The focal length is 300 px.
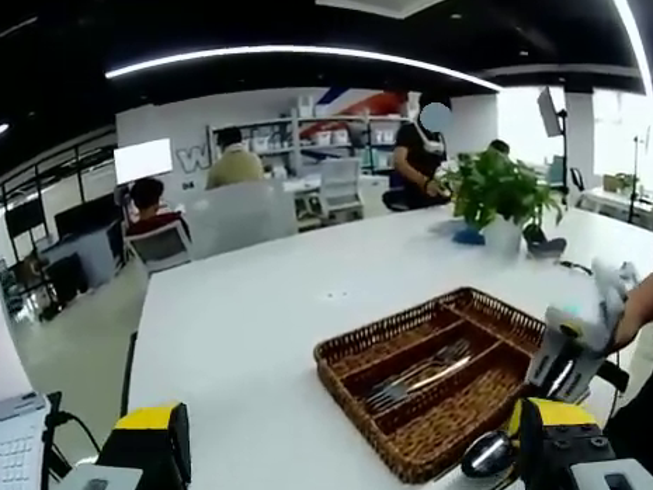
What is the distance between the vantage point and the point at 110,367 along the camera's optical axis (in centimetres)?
157.8

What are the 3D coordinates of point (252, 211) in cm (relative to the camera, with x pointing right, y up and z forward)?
(-31.8, 14.8, 124.4)

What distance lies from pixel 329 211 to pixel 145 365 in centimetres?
257.5

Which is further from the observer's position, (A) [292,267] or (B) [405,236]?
(B) [405,236]

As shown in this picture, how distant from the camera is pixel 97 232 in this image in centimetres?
313.7

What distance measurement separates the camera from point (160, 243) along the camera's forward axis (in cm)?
177.7

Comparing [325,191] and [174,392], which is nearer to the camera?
[174,392]

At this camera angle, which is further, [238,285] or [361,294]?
[238,285]

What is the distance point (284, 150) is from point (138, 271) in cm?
290.6

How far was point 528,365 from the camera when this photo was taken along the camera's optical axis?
1.100 feet

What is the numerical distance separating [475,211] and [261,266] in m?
0.69

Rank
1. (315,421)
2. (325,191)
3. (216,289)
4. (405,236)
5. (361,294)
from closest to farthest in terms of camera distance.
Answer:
(315,421), (361,294), (216,289), (405,236), (325,191)

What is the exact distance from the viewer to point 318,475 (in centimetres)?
26.5

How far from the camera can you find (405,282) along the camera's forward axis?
28.13 inches

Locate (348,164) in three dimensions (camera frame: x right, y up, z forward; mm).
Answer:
(219, 810, 2920)

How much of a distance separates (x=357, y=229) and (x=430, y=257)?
41.6 cm

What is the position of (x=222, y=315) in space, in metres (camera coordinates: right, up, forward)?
(-0.244, -0.158, 0.650)

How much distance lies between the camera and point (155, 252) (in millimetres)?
1789

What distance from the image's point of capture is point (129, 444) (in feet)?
0.20

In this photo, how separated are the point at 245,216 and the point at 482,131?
5.69m

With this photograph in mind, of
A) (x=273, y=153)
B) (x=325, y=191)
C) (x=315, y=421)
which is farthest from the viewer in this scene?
(x=273, y=153)

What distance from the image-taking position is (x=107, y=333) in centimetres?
200.5

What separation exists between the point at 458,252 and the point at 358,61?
4.63 meters
